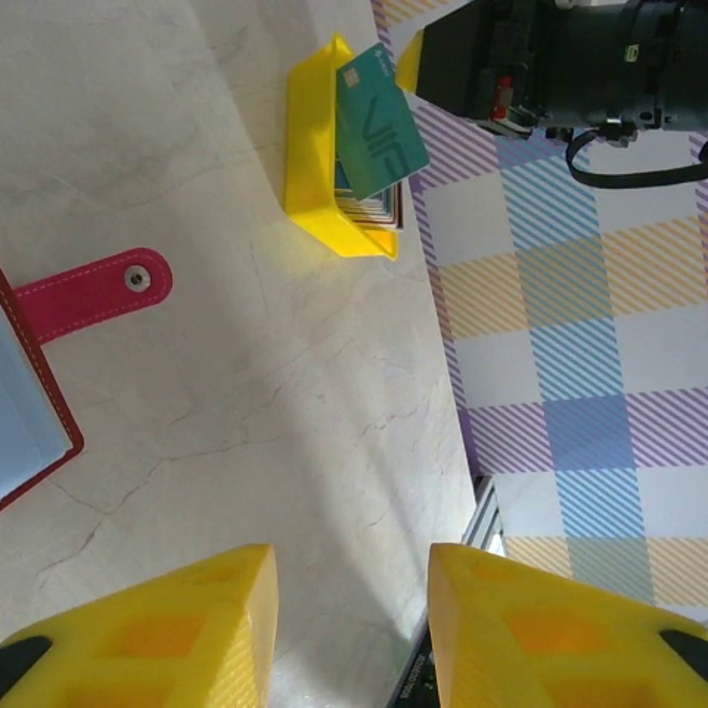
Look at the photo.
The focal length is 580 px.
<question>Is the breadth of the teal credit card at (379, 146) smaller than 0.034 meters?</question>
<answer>no</answer>
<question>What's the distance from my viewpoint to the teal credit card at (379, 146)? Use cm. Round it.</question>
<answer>around 36 centimeters</answer>
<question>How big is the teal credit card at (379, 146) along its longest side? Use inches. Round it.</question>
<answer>around 3 inches</answer>
